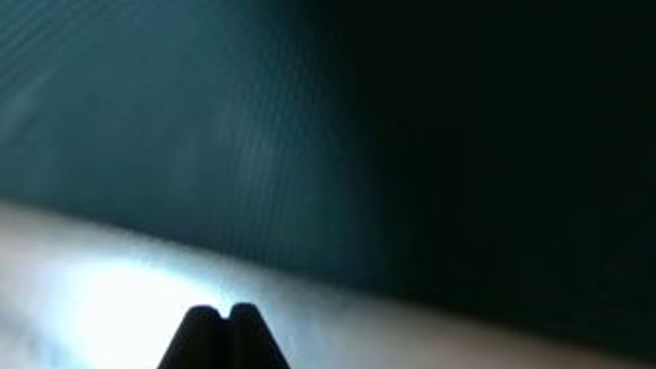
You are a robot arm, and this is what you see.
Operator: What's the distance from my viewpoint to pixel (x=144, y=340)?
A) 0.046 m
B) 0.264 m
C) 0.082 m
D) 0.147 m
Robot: D
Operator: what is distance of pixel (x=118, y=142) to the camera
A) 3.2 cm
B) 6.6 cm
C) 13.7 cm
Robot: C
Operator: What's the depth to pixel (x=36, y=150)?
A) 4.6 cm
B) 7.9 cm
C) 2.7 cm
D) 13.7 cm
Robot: D
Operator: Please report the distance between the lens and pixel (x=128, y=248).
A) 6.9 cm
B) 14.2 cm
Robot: B
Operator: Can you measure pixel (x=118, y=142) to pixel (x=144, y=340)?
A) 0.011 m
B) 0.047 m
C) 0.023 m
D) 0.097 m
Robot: B
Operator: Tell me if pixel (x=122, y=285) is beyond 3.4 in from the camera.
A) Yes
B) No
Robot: A
